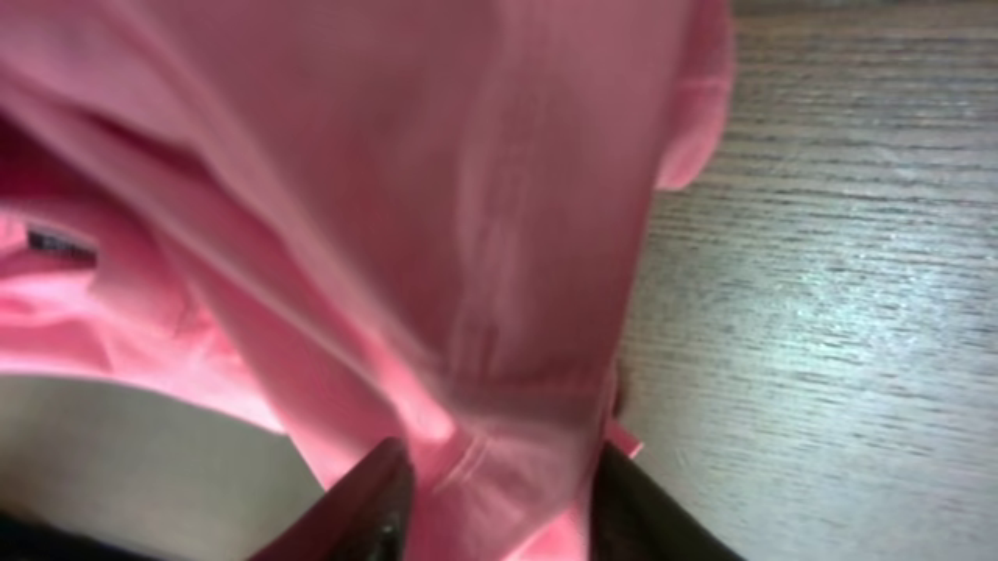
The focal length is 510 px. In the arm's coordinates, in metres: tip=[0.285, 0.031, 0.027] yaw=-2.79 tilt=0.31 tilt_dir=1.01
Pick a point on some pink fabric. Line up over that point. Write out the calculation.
Pink fabric: at (345, 172)
Going straight down, the gripper lands at: (513, 397)
Offset right in the image ≈ -0.038 m
Offset up in the image ≈ 0.043 m
Image right, in the arm's axes = (cos(yaw), sin(yaw)) = (cos(-2.79), sin(-2.79)) = (-0.939, -0.344)
Image up, in the arm's axes = (-sin(yaw), cos(yaw)) = (0.344, -0.939)
Move = offset right × image right + offset up × image up = -0.038 × (-0.939, -0.344) + 0.043 × (0.344, -0.939) = (0.050, -0.027) m
Goal = tip + move = (0.285, 0.031) + (0.050, -0.027) = (0.335, 0.004) m
Length of the move = √(0.050² + (-0.027)²) = 0.057 m
Lined up before the move (within 0.02 m)? 0.057 ≥ 0.02, so no
